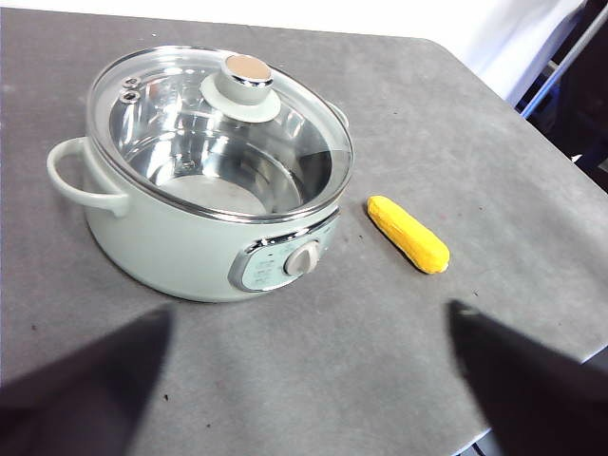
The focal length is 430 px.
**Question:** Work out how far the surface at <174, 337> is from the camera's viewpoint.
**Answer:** Depth: 39.0 centimeters.

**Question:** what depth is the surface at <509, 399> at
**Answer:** Roughly 10.1 centimeters.

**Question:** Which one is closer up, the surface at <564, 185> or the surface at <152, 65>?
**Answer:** The surface at <152, 65> is closer to the camera.

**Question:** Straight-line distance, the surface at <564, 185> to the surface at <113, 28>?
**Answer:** Roughly 83.3 centimeters.

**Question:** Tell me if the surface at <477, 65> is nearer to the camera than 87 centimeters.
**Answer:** no

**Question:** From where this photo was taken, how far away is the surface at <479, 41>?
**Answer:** I'd say 126.4 centimeters.

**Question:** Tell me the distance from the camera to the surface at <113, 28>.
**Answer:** It's about 66.5 centimeters away.

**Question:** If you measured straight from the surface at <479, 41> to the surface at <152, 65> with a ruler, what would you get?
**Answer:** Roughly 113.3 centimeters.

